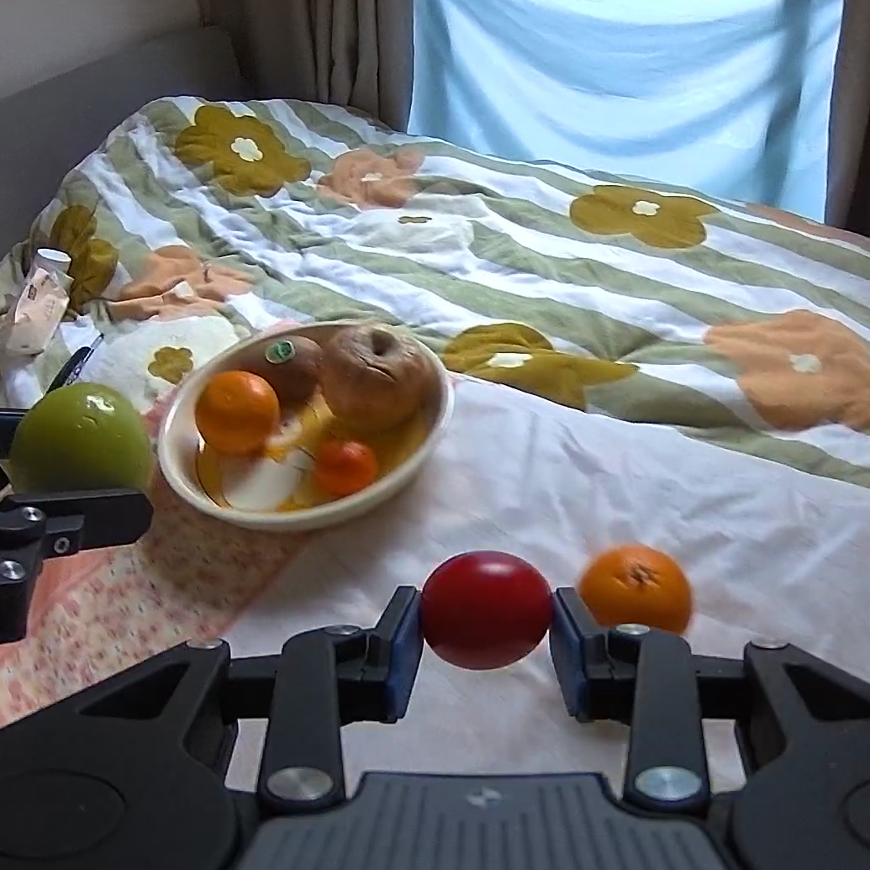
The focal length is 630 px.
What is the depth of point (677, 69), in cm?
126.6
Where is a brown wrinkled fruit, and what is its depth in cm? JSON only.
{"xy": [379, 375], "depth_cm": 38.0}
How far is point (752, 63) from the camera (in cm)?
117.9
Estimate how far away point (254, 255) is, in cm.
105.7
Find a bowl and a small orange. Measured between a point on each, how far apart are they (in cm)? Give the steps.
Bowl: pixel (424, 434), depth ~ 39.9 cm
Small orange: pixel (345, 465), depth ~ 36.3 cm
Gap across the image ~ 4.7 cm
Depth gap = 39.9 - 36.3 = 3.6 cm
Straight-line distance = sqrt(gap across the image**2 + depth gap**2) = sqrt(4.7**2 + 3.6**2) = 5.9 cm
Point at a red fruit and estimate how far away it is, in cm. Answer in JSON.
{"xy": [487, 610], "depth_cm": 13.2}
